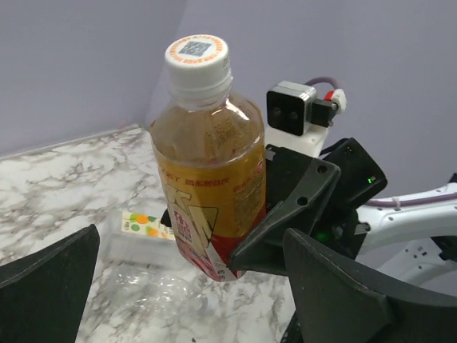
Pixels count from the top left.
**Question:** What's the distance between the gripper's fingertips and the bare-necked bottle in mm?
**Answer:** 50

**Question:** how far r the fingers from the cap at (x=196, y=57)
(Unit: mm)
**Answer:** 81

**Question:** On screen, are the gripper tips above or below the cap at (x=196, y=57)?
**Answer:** below

